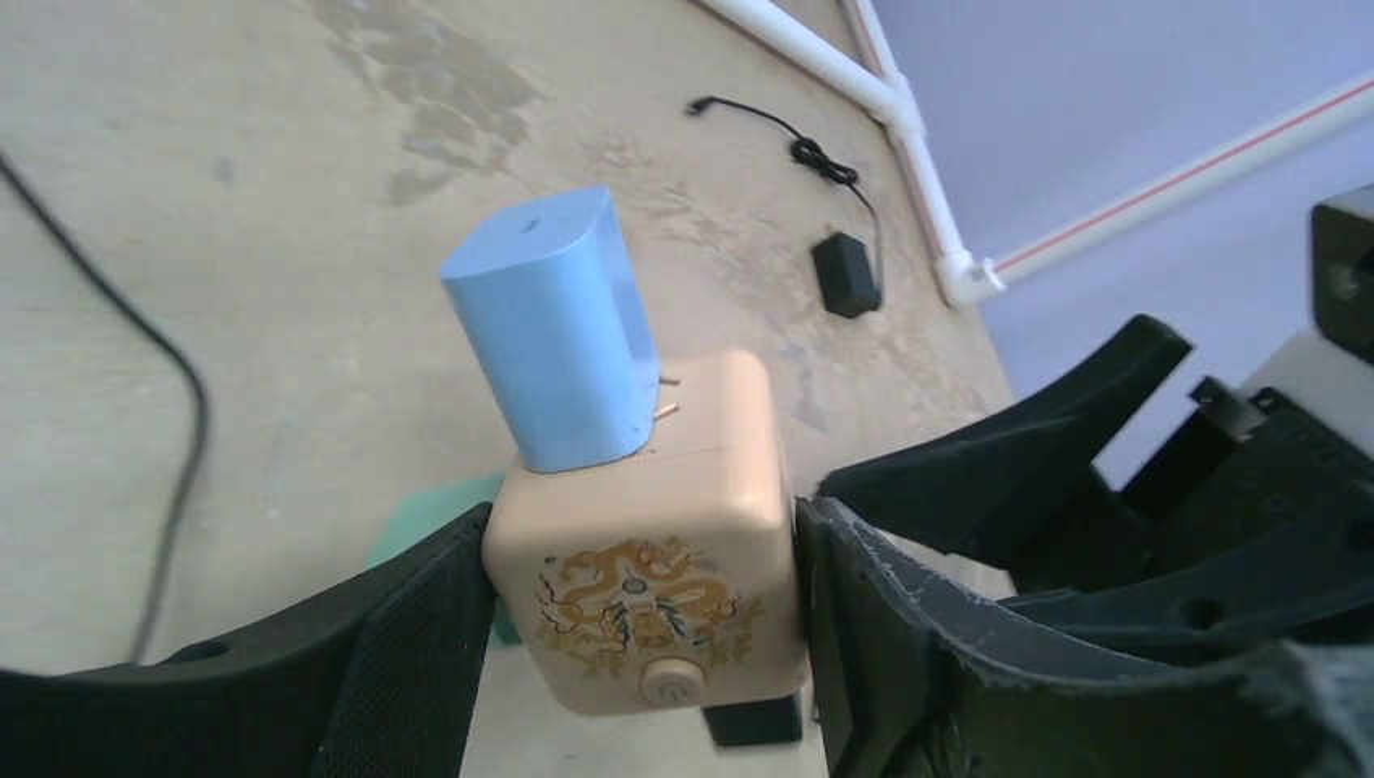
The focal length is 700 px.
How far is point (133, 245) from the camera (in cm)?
19.6
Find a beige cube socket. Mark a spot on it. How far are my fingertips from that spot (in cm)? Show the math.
Where the fingertips would meet: pixel (660, 509), depth ≈ 14.8 cm
Beige cube socket: pixel (637, 547), depth ≈ 12.0 cm
Ahead = object depth - fingertip depth = 12.0 - 14.8 = -2.8 cm
Right of the fingertips ≈ -0.2 cm
Down from the fingertips ≈ 0.2 cm
Distance = √(ahead² + right² + down²) = √((-2.8)² + (-0.2)² + 0.2²) = 2.8 cm
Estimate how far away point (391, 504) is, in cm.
22.3
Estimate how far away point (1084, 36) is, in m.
0.636
